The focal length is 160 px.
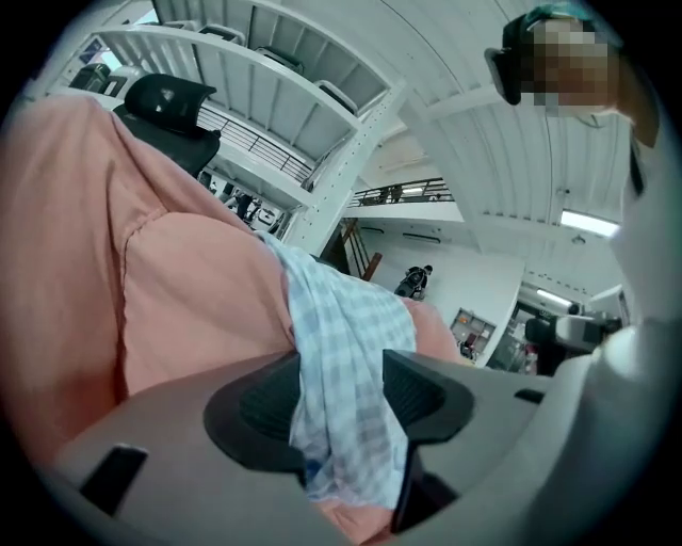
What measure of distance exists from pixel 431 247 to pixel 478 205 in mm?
2184

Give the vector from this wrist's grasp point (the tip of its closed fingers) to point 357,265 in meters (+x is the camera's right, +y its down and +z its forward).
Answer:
(0.494, -0.284, 4.575)

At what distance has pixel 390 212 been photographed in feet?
14.221

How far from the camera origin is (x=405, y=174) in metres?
6.175

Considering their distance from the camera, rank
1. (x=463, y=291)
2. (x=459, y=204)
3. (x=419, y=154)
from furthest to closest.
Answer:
1. (x=419, y=154)
2. (x=463, y=291)
3. (x=459, y=204)

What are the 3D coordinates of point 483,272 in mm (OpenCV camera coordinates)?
(3304, -9, 3004)

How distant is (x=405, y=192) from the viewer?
4.598 metres

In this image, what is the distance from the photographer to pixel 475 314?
110.76 inches

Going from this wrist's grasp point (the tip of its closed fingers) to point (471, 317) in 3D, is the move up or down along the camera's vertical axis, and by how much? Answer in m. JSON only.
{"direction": "down", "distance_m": 0.906}

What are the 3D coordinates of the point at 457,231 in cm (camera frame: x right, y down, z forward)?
(285.0, -99.6, 334.4)

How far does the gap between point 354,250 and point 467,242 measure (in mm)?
3282

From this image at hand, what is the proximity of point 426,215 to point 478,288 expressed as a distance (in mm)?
2046

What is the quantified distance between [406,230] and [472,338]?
3684 millimetres

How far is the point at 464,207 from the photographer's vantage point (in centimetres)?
220.9

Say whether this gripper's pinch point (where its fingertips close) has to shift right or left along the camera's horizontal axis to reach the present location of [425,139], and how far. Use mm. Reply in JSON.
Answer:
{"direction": "right", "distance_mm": 1020}

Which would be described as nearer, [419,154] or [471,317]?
[471,317]

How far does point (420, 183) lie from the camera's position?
13.608 ft

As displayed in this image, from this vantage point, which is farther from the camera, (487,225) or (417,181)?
(417,181)

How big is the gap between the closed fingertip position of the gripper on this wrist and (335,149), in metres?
1.094

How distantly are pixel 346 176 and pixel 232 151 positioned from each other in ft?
2.828

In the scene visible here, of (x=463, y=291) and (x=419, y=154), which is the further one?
(x=419, y=154)

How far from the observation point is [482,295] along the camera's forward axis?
9.357 feet

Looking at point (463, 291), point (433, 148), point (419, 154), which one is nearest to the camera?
point (433, 148)

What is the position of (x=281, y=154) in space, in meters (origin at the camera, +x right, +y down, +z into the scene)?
(-2.405, -4.891, 5.519)

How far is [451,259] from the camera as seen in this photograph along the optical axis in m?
3.736

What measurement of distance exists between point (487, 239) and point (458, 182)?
5.981 ft

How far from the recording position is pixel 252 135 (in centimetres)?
449.7
